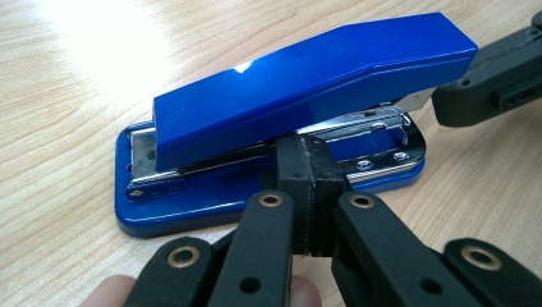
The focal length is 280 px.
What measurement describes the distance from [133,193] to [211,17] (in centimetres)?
14.3

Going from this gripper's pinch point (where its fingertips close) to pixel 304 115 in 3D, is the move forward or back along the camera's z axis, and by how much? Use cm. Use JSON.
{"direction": "back", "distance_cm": 2.9}

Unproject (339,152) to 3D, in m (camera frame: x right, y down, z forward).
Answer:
(0.028, 0.000, 0.115)

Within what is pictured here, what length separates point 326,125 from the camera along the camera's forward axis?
104mm

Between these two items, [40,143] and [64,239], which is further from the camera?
[40,143]

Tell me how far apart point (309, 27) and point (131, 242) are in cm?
17.3

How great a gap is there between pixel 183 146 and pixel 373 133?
8.1 centimetres

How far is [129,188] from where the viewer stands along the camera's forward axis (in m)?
0.097

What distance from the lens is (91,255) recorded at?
0.327 feet

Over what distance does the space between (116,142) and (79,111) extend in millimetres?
40

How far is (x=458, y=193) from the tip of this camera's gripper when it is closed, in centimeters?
8.0

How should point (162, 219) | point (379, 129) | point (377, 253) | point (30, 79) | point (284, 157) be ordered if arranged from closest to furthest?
1. point (377, 253)
2. point (284, 157)
3. point (162, 219)
4. point (379, 129)
5. point (30, 79)

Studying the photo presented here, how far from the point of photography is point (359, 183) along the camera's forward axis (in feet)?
0.376

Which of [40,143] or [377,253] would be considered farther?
[40,143]

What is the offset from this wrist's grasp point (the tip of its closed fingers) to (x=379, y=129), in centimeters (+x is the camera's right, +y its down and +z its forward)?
(3.8, -1.8, 0.8)

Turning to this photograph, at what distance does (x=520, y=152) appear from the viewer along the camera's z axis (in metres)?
0.146

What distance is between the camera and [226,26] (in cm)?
18.8

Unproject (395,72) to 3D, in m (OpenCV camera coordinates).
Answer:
(0.038, -0.025, 0.085)

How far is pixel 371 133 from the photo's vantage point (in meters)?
0.121

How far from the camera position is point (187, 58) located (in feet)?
0.542

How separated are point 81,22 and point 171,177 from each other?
146 millimetres

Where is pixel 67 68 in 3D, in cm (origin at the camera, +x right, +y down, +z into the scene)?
(-11.3, -4.7, 15.2)

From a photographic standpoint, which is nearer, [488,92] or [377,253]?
[377,253]

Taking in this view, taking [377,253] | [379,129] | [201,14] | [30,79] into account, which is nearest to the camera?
[377,253]

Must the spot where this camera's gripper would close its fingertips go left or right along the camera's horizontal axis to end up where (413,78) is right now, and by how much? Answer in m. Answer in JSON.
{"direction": "right", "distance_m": 0.036}

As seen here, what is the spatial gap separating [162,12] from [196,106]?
0.138m

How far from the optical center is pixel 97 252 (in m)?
0.100
